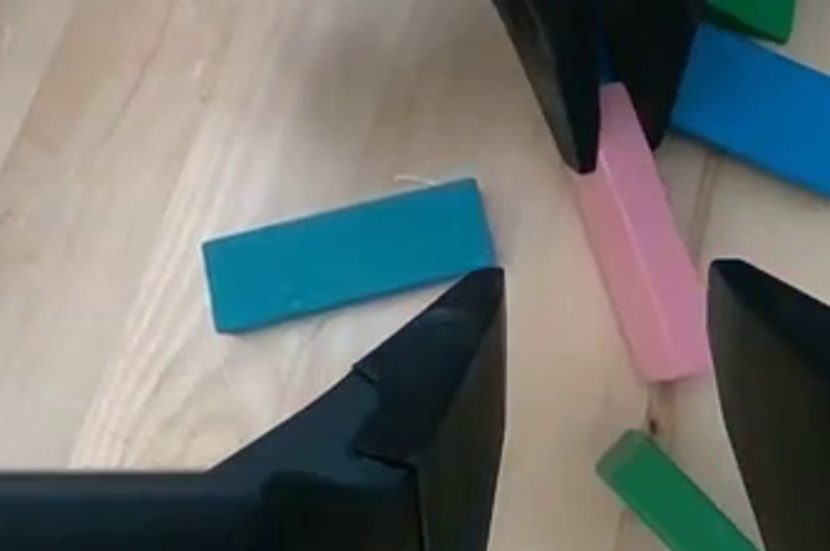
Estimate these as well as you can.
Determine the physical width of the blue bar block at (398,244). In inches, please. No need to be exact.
1 in.
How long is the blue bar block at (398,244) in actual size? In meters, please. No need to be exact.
0.07 m.
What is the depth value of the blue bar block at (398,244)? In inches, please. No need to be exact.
8 in.
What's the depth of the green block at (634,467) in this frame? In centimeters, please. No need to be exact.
19 cm.
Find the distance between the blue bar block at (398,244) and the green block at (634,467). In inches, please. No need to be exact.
3 in.
